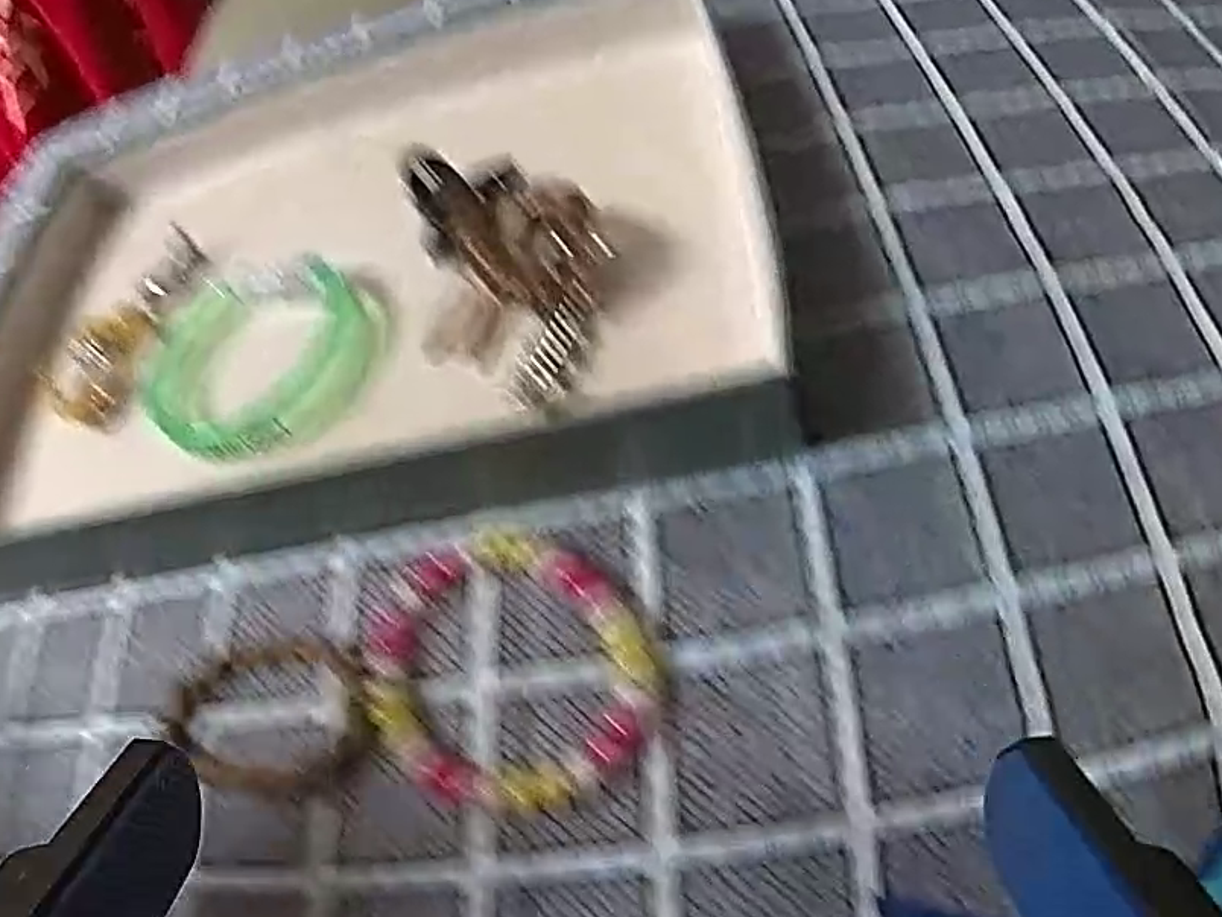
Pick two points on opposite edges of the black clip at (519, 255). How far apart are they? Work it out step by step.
Real span ~ 4.3 cm
Edges: (470, 285), (597, 210)
Span in pixels = sqrt((597 - 470)**2 + (285 - 210)**2) = 147 px
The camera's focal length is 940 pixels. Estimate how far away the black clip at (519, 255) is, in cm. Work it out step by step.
Depth = focal length * real span / span in pixels = 940 * 4.3 / 147 = 27.5 cm
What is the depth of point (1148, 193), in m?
0.236
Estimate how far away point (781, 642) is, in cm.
19.6
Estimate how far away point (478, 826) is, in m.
0.190
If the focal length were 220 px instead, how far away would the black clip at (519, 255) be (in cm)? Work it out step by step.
Depth = focal length * real span / span in pixels = 220 * 4.3 / 147 = 6.4 cm
